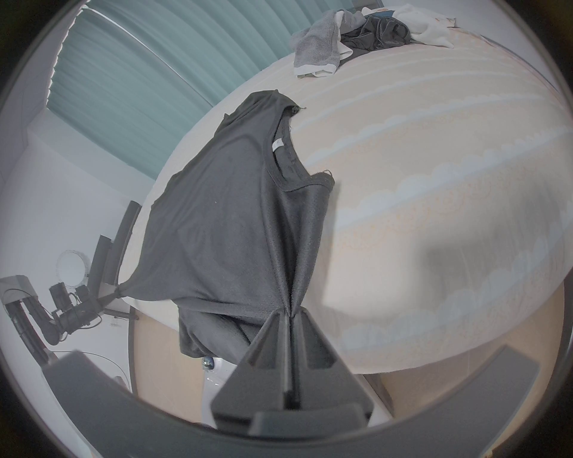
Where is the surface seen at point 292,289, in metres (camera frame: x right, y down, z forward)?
(0.004, 0.037, 0.092)

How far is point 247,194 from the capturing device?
0.17m

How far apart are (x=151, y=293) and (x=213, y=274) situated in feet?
0.63

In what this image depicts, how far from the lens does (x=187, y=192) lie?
0.929 ft

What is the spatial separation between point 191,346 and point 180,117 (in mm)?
2074

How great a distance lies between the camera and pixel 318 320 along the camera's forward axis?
0.09 m

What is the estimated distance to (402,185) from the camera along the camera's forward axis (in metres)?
0.09

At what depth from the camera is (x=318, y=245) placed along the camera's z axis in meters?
0.10

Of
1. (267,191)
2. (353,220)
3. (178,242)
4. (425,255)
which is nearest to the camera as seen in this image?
(425,255)

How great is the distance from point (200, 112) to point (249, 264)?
1.94m

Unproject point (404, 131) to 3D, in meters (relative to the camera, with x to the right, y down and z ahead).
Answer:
(0.104, -0.086, 0.101)

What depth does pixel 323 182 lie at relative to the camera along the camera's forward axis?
10.3 cm

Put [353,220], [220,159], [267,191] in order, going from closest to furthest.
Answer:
[353,220]
[267,191]
[220,159]

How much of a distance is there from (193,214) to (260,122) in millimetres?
198

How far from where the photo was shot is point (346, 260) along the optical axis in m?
0.09

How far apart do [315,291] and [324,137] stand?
0.496 feet

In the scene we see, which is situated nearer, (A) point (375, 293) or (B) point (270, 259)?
(A) point (375, 293)

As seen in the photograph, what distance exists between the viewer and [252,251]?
13.0 centimetres

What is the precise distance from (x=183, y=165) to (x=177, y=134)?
164.5 centimetres

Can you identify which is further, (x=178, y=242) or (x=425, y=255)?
(x=178, y=242)

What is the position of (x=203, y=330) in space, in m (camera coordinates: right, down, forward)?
(-0.080, 0.099, 0.123)

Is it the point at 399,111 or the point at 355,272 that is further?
the point at 399,111

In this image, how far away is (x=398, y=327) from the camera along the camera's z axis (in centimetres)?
6.4
